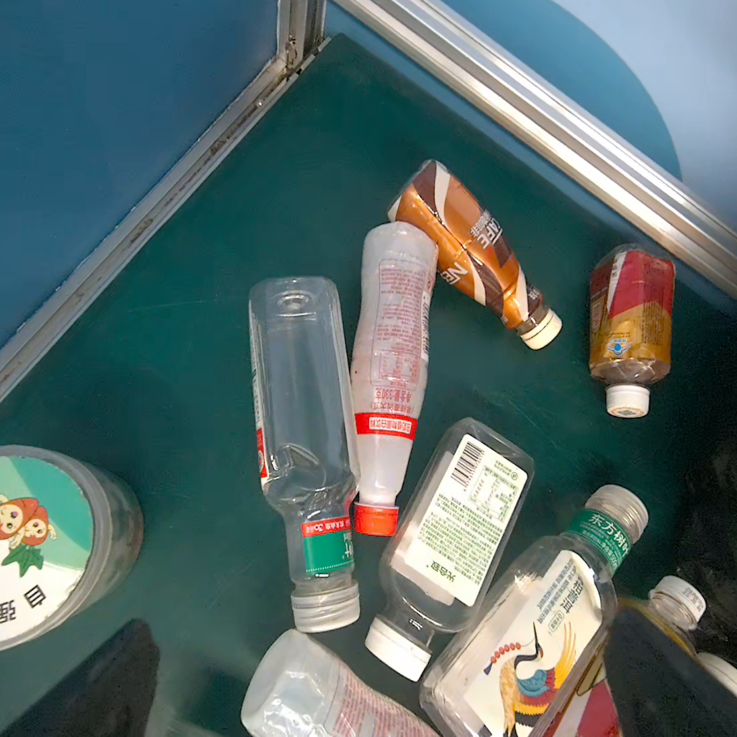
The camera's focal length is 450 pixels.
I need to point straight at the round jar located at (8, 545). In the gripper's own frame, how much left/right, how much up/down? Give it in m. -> 0.162 m left and 0.068 m down.
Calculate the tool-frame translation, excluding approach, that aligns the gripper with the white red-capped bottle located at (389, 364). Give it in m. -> 0.011 m right and 0.046 m down.
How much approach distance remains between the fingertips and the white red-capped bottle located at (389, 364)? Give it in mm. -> 206 mm.
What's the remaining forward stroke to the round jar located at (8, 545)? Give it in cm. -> 8.5 cm.
